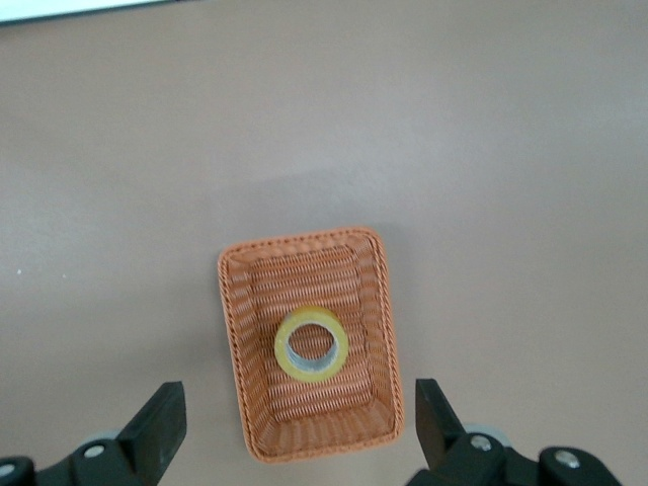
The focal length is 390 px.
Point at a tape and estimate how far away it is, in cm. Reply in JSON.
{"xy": [307, 370], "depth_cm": 60.1}
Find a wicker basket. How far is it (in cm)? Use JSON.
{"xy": [334, 270], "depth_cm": 62.6}
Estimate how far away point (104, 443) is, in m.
0.107
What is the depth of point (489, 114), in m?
0.618
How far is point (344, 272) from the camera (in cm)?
62.7
